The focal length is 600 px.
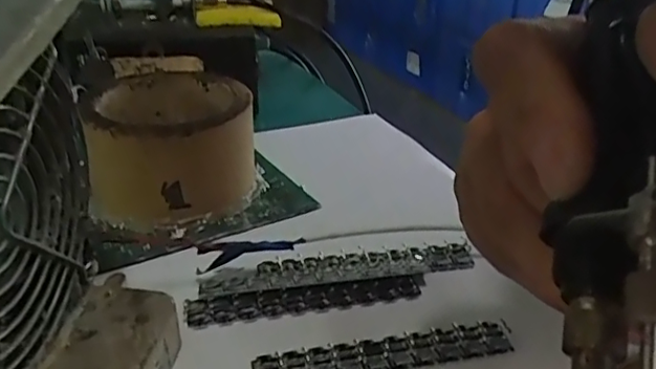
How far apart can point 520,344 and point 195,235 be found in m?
0.174

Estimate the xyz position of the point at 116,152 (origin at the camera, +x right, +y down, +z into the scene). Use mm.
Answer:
(-107, -16, 306)

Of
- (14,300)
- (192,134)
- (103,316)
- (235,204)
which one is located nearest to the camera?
(14,300)

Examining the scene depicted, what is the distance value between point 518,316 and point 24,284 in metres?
0.199

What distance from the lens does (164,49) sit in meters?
0.430

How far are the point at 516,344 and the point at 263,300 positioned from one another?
11.2 cm

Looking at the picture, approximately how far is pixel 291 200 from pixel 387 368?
0.467 ft

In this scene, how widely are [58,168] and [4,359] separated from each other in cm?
6.4

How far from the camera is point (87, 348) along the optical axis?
220 millimetres

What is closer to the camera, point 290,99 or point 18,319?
point 18,319

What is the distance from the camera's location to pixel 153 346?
0.223m

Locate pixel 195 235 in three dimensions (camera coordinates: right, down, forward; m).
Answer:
(-0.072, 0.028, 0.327)

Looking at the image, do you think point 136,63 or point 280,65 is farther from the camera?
point 280,65

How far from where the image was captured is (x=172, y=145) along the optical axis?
1.020ft

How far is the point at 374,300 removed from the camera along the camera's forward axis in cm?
28.3

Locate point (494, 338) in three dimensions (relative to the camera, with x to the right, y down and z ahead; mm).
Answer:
(71, 66, 258)

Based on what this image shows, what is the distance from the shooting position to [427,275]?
299 millimetres

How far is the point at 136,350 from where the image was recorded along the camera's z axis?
22.0 centimetres

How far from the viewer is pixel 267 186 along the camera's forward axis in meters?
0.376

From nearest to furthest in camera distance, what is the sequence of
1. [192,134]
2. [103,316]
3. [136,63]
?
[103,316] → [192,134] → [136,63]

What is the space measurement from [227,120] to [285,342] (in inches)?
4.85

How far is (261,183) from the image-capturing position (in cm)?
37.3

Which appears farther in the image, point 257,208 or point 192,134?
point 257,208
